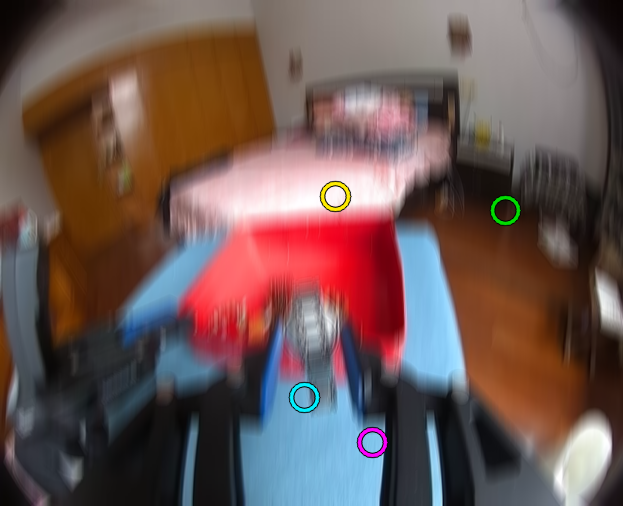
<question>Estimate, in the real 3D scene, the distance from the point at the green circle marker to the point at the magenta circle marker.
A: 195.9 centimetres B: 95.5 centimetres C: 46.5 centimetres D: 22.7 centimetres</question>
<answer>A</answer>
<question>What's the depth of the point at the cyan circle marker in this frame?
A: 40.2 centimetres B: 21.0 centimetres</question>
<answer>B</answer>
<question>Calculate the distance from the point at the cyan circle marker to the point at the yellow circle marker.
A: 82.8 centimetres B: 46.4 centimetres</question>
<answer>A</answer>
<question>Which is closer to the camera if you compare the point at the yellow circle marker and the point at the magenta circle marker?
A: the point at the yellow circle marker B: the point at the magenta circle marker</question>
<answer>B</answer>
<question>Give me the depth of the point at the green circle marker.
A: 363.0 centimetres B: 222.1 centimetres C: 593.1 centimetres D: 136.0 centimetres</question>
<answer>D</answer>
